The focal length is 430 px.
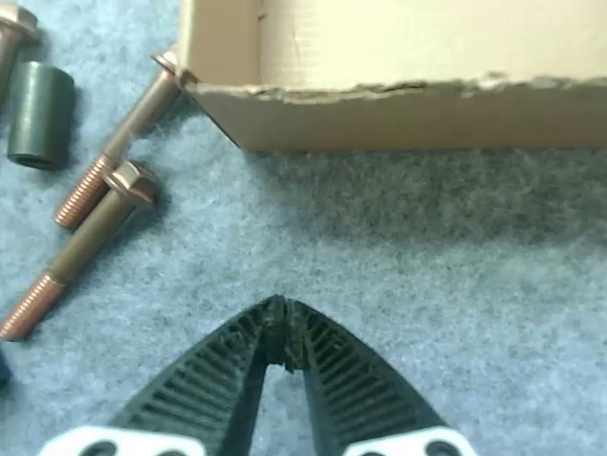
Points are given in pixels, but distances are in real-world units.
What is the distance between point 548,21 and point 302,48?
8.2 centimetres

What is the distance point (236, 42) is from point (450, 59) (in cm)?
7.0

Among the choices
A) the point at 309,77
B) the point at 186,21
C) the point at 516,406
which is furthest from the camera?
the point at 309,77

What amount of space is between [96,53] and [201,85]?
9.1 centimetres

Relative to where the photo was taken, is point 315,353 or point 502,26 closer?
point 315,353

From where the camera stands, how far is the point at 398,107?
0.10 m

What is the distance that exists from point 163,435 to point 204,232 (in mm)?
80

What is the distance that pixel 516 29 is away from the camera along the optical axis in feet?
0.47

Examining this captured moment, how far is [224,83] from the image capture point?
0.12m

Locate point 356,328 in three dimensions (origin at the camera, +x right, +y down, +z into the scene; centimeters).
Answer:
(1.3, 3.2, 13.6)

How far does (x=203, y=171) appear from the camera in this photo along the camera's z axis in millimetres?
150

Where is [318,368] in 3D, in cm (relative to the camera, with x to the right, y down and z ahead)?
(0.1, 3.2, 9.9)

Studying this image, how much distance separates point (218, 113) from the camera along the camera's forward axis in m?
0.11

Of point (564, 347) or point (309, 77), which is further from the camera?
point (309, 77)

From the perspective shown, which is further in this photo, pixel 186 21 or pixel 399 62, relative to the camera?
pixel 399 62

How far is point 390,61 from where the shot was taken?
0.14 meters

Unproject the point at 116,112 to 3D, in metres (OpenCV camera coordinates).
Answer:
(-0.073, -0.042, 0.158)

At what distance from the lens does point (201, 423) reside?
81mm

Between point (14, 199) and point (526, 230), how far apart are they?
17.8 centimetres

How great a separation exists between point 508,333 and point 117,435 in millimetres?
109

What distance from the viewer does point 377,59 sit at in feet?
0.48

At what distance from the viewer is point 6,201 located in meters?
0.16

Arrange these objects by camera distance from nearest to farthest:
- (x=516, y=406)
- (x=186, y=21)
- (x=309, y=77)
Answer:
(x=186, y=21)
(x=516, y=406)
(x=309, y=77)
